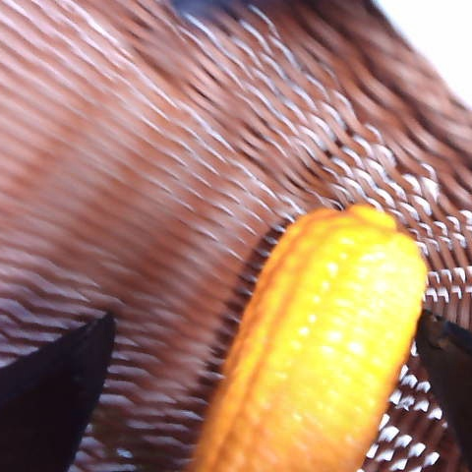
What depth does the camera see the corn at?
about 8.7 centimetres
